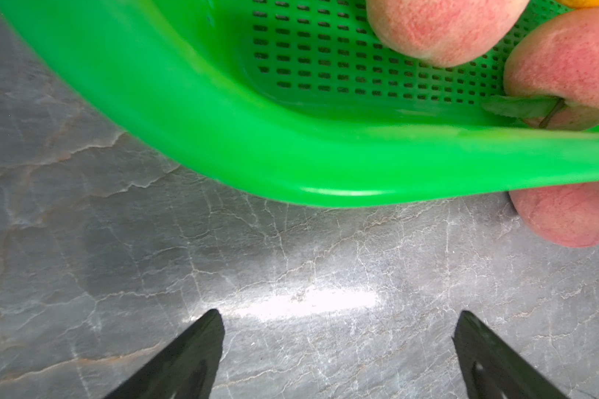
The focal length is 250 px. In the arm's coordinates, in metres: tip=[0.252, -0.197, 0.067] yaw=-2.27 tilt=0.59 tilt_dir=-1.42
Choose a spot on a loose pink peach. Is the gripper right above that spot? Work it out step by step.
Loose pink peach: pixel (574, 214)
Where the gripper would land: (297, 271)
Error right in the image ≈ 0.169 m
Error up in the image ≈ 0.029 m
Image right, in the arm's axes = (cos(yaw), sin(yaw)) = (cos(-2.27), sin(-2.27)) = (-0.644, -0.765)
Image up, in the arm's axes = (-sin(yaw), cos(yaw)) = (0.765, -0.644)
Move = error right * image right + error up * image up = 0.169 * (-0.644, -0.765) + 0.029 * (0.765, -0.644) = (-0.087, -0.148) m
Target = tip + move = (0.252, -0.197) + (-0.087, -0.148) = (0.165, -0.345) m
Length of the move = sqrt((-0.087)^2 + (-0.148)^2) = 0.172 m
Lined up (within 0.02 m)? 0.172 >= 0.02, so no
